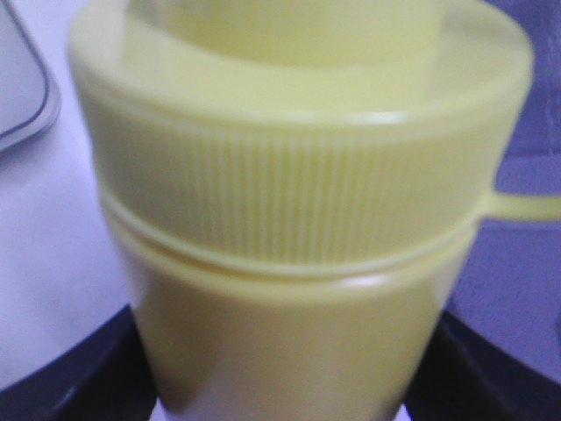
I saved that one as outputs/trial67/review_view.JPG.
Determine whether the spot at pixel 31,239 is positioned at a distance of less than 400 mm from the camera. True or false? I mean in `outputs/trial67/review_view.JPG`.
true
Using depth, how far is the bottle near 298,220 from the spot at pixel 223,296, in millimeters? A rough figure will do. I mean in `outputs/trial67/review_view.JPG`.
Straight line: 24 mm.
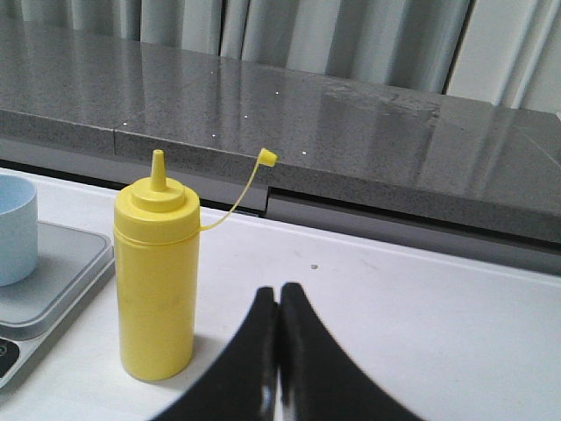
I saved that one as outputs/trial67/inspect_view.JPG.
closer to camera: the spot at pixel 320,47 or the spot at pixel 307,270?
The spot at pixel 307,270.
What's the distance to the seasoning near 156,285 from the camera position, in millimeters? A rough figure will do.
Roughly 320 mm from the viewpoint.
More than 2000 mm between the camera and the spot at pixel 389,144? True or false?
false
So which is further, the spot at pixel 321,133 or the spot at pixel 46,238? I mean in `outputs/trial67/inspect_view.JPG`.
That would be the spot at pixel 321,133.
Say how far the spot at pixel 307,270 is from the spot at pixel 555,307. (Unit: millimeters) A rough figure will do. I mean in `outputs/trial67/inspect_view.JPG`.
About 308 mm, straight-line.
